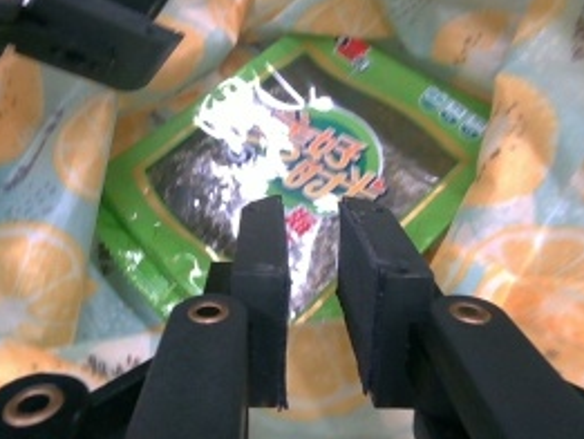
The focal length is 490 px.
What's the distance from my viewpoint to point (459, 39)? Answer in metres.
Approx. 0.189 m
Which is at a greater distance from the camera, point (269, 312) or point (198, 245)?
Point (198, 245)
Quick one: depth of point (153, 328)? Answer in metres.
Approx. 0.168 m
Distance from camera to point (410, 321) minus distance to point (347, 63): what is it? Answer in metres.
Approx. -0.127 m
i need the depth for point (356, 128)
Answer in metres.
Approx. 0.188 m
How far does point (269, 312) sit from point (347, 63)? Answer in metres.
Approx. 0.150 m
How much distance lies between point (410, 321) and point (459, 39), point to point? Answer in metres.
Approx. 0.151 m
